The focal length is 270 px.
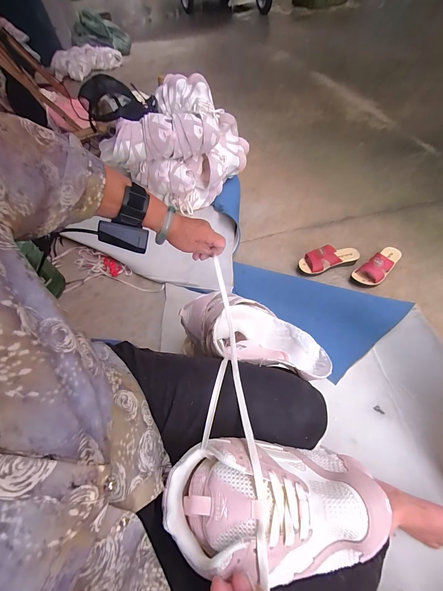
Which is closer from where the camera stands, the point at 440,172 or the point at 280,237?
the point at 280,237

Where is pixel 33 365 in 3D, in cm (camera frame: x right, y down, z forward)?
(-12.6, 4.7, 17.8)

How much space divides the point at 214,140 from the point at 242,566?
1.097 meters

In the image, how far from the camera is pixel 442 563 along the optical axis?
52.6 centimetres

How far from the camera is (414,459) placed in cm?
60.8

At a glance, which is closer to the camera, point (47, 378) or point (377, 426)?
point (47, 378)

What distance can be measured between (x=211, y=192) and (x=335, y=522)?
108.6 cm

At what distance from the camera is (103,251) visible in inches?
41.07

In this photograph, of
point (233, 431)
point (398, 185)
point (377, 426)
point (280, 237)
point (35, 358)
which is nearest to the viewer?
point (35, 358)

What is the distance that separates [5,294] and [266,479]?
0.292 m

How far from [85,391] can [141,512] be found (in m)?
0.143

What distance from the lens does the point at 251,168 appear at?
1.436 meters

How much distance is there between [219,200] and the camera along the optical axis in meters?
1.132

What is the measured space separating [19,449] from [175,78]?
1278 millimetres

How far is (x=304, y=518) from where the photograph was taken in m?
0.264

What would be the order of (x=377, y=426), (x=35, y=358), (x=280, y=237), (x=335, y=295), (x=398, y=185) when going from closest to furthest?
(x=35, y=358) → (x=377, y=426) → (x=335, y=295) → (x=280, y=237) → (x=398, y=185)

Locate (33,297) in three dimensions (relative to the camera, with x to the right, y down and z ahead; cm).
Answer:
(-14.7, 0.2, 20.8)

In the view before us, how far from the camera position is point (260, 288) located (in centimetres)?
88.6

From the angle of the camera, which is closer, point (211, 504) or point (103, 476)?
point (103, 476)

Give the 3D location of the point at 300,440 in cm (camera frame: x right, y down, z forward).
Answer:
(10.2, 18.7, 34.2)

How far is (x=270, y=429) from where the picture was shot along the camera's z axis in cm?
33.6

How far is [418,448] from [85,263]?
120.1 centimetres

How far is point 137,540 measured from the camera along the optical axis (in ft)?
0.822
